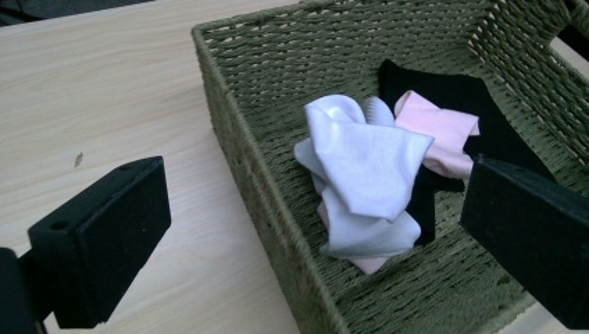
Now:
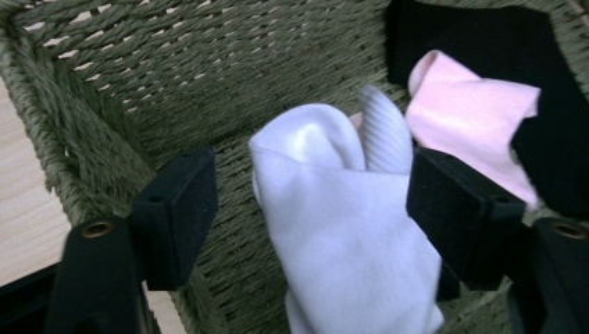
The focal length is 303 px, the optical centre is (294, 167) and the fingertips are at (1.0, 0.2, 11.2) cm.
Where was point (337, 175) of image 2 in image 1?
[352, 124]
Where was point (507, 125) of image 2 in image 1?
[460, 137]
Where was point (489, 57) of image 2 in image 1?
[445, 99]
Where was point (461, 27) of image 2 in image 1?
[427, 81]
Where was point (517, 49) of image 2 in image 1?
[464, 96]
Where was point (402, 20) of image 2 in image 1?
[388, 75]
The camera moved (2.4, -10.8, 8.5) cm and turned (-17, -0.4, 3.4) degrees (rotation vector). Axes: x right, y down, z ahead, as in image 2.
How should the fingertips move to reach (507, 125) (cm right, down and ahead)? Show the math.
In image 1: (460, 137)
Lens distortion: small
Corrected for the turn = (460, 137) rotated by (17, 0.4, -3.4) degrees = (472, 29)
Parallax in y = 29 - 125 = -96 px
Pixels from centre = 29 - 167 = -138 px
Depth = (focal length * move down - pixels from centre * move ahead) / parallax = (303 * (-10.8) - (-138) * 8.5) / (-96) = (-3272.4 - (-1173)) / (-96) = -2099.4 / (-96) = 21.9 cm
Right of the camera ~ 15.6 cm
Down from the camera ~ -3.0 cm
From the fingertips = (right, down, depth) - fingertips = (15.6, -3.0, 21.9) - (1.0, 0.2, 11.2) = (14.6, -3.2, 10.7) cm
Would closing now pinch that exact spot? no
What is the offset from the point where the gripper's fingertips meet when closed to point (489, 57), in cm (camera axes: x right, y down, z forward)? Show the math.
In image 1: (445, 99)
Lens distortion: small
Corrected for the turn = (445, 99) rotated by (17, 0.4, -3.4) degrees = (459, -17)
Parallax in y = -17 - 57 = -74 px
Pixels from centre = -17 - 167 = -184 px
Depth = (focal length * move down - pixels from centre * move ahead) / parallax = (303 * (-10.8) - (-184) * 8.5) / (-74) = (-3272.4 - (-1564)) / (-74) = -1708.4 / (-74) = 23.1 cm
Right of the camera ~ 15.1 cm
Down from the camera ~ -8.4 cm
From the fingertips = (right, down, depth) - fingertips = (15.1, -8.4, 23.1) - (1.0, 0.2, 11.2) = (14.1, -8.6, 11.9) cm
Would closing now pinch that exact spot? no
